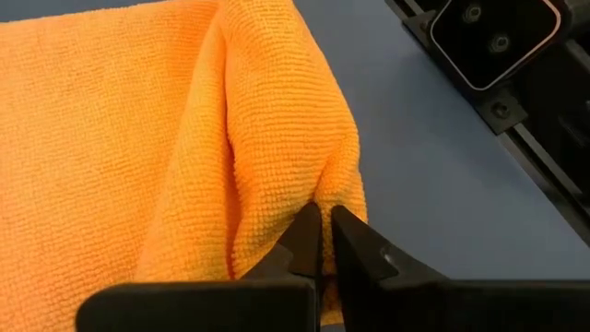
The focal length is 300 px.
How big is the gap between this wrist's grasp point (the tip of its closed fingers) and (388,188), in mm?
35

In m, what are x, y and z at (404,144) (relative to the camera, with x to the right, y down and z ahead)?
(0.048, -0.011, 0.135)

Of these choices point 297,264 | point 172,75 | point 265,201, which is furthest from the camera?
point 172,75

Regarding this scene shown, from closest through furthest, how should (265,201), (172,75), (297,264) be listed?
(297,264) < (265,201) < (172,75)

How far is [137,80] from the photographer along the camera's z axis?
120 millimetres

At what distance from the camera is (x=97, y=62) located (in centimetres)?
12.0

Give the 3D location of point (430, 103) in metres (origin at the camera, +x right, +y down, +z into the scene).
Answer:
(0.065, -0.031, 0.145)

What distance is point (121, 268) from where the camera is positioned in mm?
96

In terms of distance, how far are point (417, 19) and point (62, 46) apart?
0.168 metres

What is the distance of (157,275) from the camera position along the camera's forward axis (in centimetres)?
8.6

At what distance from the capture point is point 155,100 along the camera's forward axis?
0.118 meters

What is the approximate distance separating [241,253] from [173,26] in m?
0.100

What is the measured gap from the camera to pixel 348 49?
0.151 m

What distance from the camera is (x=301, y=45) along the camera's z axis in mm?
109

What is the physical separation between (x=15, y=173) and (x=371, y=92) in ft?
0.476

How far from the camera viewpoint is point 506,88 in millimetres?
140

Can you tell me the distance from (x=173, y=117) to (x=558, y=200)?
0.171 meters

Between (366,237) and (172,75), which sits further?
(172,75)

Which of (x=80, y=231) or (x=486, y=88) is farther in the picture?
(x=486, y=88)

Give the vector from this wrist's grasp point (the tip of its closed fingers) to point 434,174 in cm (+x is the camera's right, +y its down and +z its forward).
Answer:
(5.1, -1.6, 2.2)

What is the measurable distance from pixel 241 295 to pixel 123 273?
8.1 centimetres

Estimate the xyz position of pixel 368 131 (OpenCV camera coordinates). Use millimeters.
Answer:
(32, -17, 136)

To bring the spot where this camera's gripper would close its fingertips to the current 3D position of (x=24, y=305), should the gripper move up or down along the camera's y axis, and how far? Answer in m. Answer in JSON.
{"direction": "down", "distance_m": 0.024}

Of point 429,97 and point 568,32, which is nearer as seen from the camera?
point 568,32

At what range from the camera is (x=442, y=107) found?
0.145 meters

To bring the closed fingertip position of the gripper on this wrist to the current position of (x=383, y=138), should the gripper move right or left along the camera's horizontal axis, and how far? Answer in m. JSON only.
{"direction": "right", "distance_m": 0.029}
